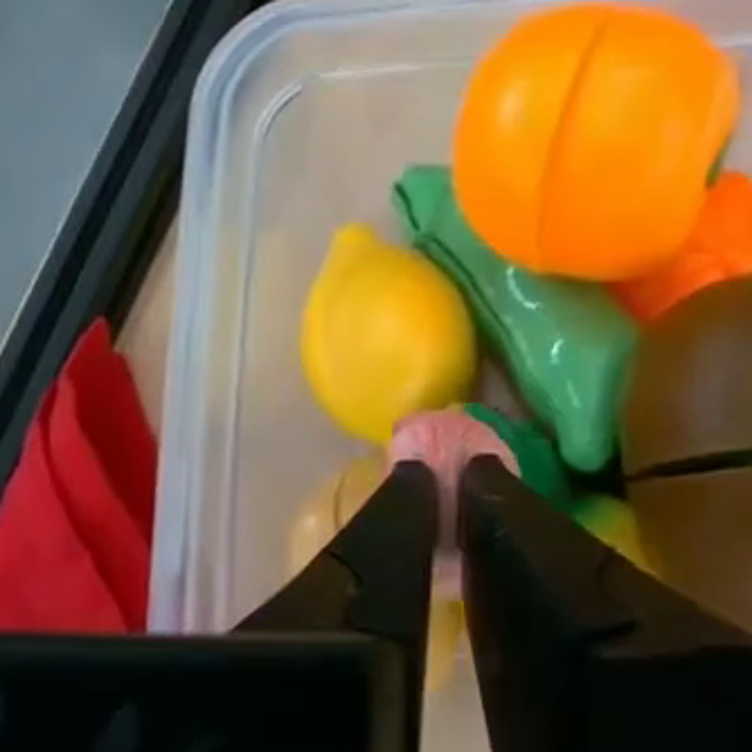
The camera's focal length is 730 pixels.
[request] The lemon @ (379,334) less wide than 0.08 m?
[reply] yes
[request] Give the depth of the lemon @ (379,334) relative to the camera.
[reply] 6.5 in
